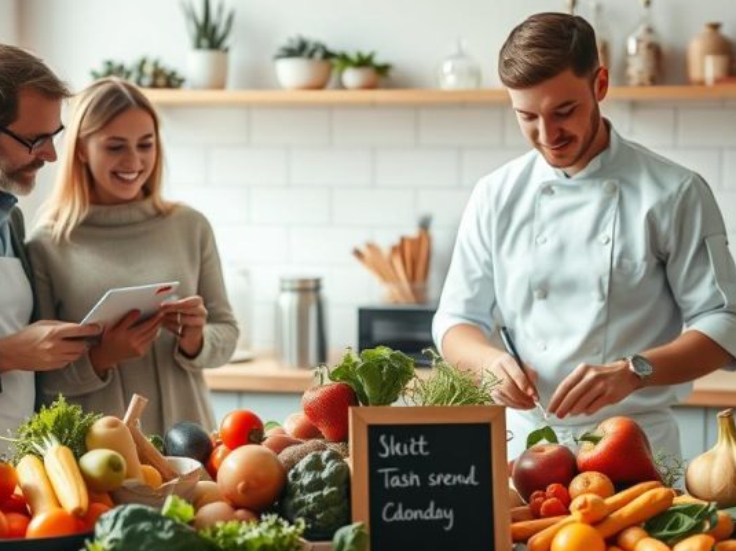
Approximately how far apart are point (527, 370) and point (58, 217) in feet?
3.76

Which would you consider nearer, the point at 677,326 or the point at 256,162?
the point at 677,326

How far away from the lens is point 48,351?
281cm

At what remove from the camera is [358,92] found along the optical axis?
4.77m

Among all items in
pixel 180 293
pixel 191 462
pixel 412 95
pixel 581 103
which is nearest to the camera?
pixel 191 462

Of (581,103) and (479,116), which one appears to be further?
(479,116)

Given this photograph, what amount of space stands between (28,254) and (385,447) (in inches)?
61.7

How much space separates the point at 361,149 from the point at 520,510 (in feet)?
10.2

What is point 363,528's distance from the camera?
188 cm

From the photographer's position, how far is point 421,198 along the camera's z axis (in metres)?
5.03

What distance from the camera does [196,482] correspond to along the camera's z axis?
2044mm

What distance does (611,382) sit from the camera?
8.53ft

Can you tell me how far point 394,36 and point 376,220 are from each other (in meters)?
0.66

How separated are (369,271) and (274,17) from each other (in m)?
0.98

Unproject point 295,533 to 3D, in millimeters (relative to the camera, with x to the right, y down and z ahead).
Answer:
(-95, 337, 1811)

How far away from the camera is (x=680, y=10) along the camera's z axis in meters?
4.72

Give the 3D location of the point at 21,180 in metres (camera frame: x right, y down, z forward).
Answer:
(-0.70, -0.19, 2.87)

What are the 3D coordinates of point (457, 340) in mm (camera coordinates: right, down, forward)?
(196, 141, 3042)

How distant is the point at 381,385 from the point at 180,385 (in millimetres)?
1263

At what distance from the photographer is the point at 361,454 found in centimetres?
193

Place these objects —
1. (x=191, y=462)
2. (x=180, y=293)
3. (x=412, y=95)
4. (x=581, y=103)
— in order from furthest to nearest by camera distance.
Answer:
(x=412, y=95), (x=180, y=293), (x=581, y=103), (x=191, y=462)

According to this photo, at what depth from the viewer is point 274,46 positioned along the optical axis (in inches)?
201

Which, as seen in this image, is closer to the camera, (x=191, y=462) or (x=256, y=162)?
(x=191, y=462)
